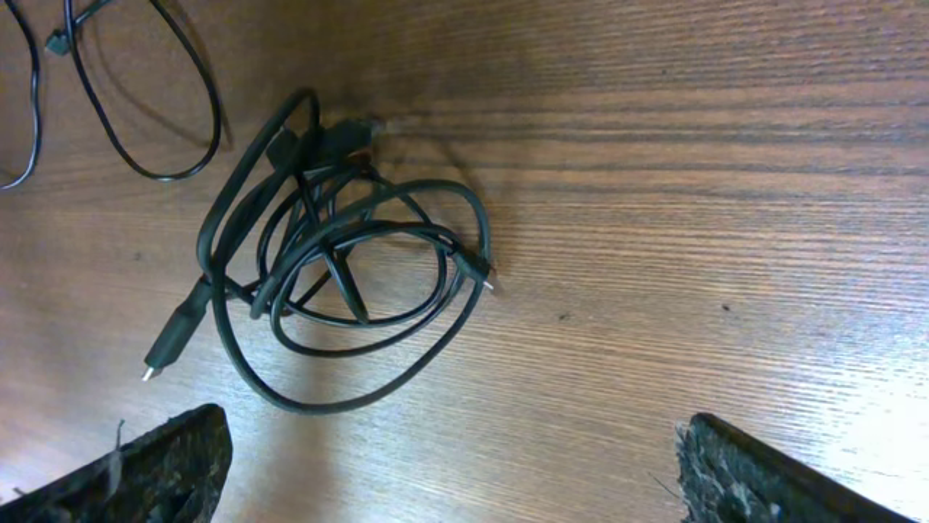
**From the wrist camera view, how far is the plug at column 189, row 314 from the fingertips? Roughly is fine.**
12 cm

